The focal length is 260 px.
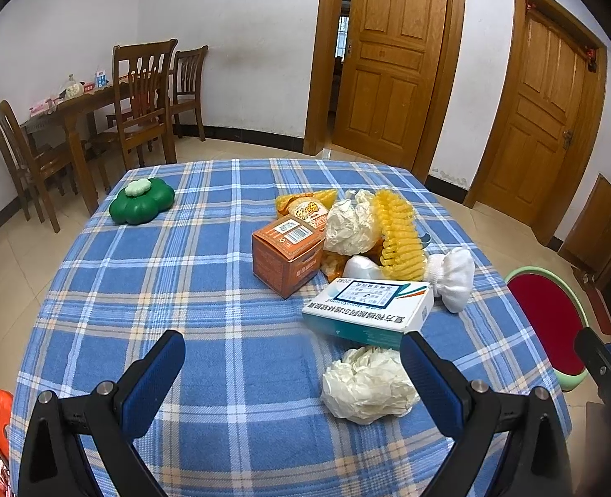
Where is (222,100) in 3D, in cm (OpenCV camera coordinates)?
(-70.3, -128.9, 186.4)

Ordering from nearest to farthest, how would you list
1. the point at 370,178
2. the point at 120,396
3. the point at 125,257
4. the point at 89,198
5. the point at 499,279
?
the point at 120,396
the point at 125,257
the point at 499,279
the point at 370,178
the point at 89,198

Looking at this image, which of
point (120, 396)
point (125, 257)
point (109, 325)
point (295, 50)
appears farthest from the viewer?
point (295, 50)

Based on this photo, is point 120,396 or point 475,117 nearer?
point 120,396

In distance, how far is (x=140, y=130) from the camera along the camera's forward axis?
1098 mm

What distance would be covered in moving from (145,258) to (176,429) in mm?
179

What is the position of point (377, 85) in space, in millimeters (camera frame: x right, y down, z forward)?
(588, -1304, 1695)

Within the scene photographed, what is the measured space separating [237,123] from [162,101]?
2.953ft

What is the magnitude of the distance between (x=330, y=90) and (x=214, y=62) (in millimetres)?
1005

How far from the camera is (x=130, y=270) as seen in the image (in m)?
0.219

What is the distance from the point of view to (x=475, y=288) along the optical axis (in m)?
0.249

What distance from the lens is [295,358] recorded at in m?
0.178

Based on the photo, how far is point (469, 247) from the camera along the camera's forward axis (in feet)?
1.015

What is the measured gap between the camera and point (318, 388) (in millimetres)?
161

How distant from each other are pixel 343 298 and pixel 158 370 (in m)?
0.134

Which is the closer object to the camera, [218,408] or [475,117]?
[218,408]

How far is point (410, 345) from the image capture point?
9.7 cm

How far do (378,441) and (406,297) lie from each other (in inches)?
4.00

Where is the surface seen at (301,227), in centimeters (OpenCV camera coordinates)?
(-0.3, -1.8, 21.5)

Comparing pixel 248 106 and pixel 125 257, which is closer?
pixel 125 257

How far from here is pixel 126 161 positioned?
1.085 meters

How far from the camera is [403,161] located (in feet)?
6.269

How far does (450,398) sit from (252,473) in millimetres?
130
